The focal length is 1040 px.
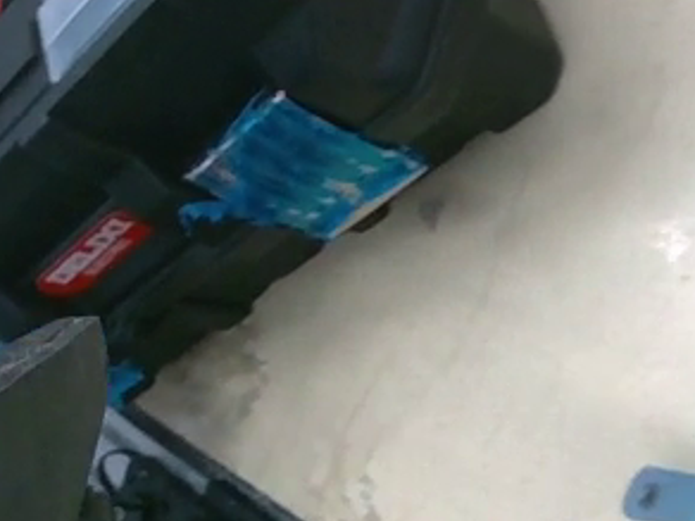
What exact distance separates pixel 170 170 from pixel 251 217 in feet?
0.142

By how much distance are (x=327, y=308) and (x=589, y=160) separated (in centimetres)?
17.9

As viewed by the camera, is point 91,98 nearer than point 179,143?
Yes

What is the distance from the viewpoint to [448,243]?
527 mm

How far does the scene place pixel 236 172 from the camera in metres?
0.435

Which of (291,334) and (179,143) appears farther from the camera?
(291,334)

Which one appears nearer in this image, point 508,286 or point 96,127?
point 96,127

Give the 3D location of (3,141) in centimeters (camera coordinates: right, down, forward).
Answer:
(-14.2, -5.0, 43.6)

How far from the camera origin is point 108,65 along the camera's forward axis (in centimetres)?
39.6

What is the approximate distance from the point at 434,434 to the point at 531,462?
0.060m

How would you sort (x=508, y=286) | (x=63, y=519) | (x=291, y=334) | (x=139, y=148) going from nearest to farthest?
(x=63, y=519) → (x=139, y=148) → (x=508, y=286) → (x=291, y=334)

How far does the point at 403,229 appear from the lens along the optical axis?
0.551m

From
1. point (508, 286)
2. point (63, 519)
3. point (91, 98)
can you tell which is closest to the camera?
point (63, 519)

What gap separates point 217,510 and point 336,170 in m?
0.257

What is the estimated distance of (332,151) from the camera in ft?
1.420

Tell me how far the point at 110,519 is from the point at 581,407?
240 mm

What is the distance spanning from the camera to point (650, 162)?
450 mm

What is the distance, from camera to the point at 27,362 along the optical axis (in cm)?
12.3

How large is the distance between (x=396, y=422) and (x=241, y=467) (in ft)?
0.400

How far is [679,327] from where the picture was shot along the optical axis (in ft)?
1.411

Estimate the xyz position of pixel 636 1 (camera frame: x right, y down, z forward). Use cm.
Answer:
(13.5, -12.1, 46.7)

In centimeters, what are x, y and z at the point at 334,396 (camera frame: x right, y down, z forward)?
(-0.6, 7.2, 56.9)

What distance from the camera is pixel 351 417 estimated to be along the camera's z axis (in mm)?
559
